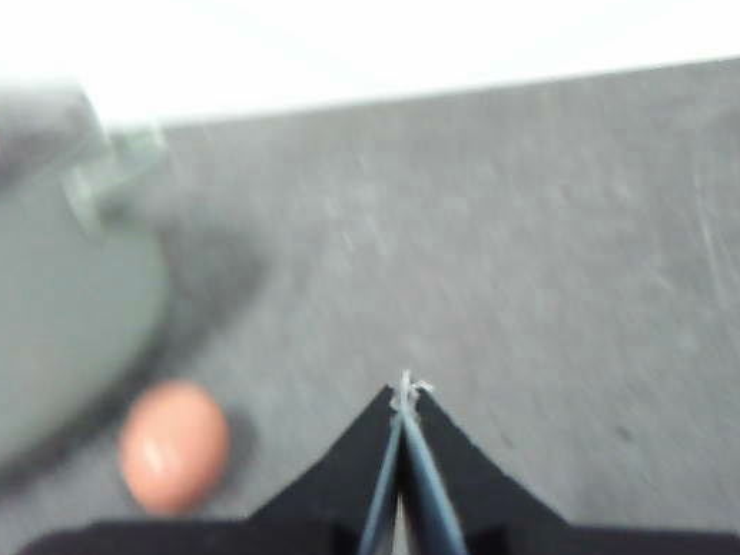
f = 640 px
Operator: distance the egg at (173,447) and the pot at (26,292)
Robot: 10 centimetres
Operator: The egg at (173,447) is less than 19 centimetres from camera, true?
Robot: no
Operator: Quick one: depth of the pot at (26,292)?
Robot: 30 centimetres
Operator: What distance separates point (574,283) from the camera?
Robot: 38 centimetres
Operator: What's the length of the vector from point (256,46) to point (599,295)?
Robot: 52 centimetres
